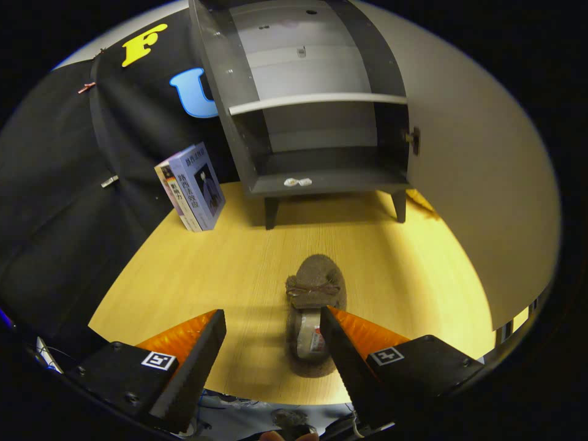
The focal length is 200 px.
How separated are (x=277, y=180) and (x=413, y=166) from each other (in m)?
0.28

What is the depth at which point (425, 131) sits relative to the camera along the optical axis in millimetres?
235

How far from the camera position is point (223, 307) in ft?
1.03

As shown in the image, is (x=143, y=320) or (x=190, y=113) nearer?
(x=143, y=320)

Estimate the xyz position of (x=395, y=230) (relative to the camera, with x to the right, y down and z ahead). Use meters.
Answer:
(0.238, 0.024, 0.428)

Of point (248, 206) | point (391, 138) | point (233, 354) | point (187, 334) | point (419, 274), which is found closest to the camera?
point (187, 334)

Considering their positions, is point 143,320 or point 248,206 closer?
point 143,320

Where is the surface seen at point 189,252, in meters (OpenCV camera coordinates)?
(-0.266, 0.092, 0.458)

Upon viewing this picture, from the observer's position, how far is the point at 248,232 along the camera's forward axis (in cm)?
49.3

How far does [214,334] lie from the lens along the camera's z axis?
0.338 ft

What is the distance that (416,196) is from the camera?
0.48 m

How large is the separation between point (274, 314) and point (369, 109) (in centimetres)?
64.8

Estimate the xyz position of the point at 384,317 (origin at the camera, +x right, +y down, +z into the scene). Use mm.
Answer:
(148, 172, 260)

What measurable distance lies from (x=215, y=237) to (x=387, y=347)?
0.49 m

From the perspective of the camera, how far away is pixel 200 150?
48.0 cm

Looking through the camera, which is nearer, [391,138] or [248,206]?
[391,138]

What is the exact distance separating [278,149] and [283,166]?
0.16 metres

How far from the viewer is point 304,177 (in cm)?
42.0

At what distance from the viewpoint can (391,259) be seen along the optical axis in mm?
362

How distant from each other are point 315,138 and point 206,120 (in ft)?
1.33

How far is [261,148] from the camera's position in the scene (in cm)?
48.4

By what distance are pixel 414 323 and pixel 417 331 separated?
17 mm

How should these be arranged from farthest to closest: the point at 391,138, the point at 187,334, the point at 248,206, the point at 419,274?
the point at 248,206, the point at 391,138, the point at 419,274, the point at 187,334
